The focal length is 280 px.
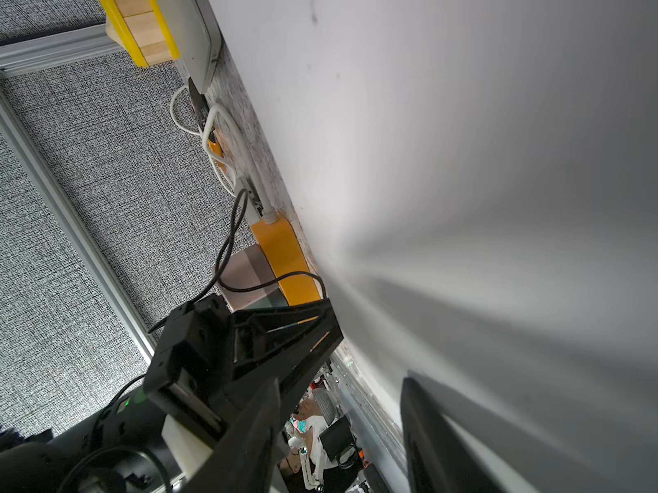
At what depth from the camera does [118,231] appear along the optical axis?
772 mm

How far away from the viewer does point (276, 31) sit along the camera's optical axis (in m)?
0.065

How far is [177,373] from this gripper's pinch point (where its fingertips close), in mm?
103

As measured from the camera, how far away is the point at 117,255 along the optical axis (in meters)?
0.782

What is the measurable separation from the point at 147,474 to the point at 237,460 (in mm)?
152

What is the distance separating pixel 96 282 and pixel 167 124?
0.434m

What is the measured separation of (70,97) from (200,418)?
34.58 inches

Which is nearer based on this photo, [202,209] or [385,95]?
[385,95]

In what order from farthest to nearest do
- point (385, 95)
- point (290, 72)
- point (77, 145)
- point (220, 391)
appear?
point (77, 145) → point (220, 391) → point (290, 72) → point (385, 95)

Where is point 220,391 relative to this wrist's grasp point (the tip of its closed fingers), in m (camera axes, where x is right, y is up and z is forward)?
(-0.066, -0.026, 0.062)

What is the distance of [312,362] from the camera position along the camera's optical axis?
0.176 meters

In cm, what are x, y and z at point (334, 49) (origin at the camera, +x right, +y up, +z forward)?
(0.1, 3.3, 4.8)

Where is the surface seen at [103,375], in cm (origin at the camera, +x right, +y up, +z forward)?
(-62.0, -33.1, 80.7)

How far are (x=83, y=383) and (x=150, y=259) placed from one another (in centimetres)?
35.5

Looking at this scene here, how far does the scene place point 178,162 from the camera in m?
0.789

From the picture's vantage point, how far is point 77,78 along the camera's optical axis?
691 mm

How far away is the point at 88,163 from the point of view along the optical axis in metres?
0.727

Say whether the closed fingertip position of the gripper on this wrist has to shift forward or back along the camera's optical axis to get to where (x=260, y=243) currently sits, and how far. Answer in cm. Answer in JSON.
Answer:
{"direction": "forward", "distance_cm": 16.7}

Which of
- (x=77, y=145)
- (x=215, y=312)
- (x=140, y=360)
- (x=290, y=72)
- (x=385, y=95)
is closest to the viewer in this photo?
(x=385, y=95)

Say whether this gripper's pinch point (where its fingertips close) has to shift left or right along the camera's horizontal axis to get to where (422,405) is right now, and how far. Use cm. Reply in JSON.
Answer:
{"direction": "right", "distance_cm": 2.1}

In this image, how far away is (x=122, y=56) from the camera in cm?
71.1

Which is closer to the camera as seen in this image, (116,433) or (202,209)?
(116,433)

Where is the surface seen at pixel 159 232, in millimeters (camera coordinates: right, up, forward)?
(-470, 38, 802)

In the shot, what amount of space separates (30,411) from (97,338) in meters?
0.220

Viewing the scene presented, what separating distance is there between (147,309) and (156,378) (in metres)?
0.811

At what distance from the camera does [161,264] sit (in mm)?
815

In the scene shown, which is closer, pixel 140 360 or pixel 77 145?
pixel 77 145
